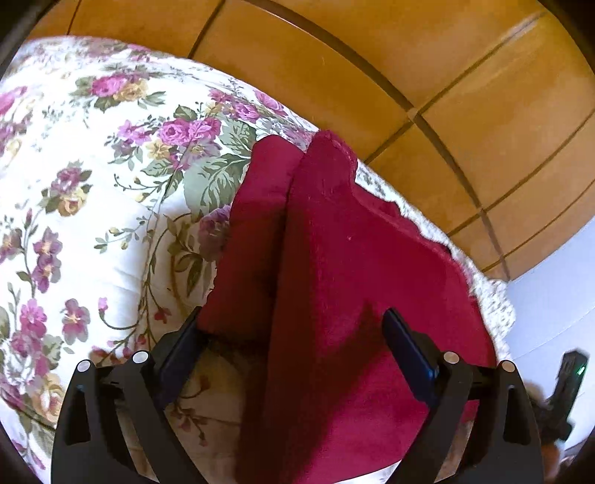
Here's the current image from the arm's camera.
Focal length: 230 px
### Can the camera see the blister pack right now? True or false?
false

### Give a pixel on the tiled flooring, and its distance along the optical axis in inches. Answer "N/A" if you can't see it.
column 446, row 93, 11.5 inches

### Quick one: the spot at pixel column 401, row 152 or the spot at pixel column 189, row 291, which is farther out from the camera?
spot at pixel column 401, row 152

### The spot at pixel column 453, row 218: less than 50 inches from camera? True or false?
true

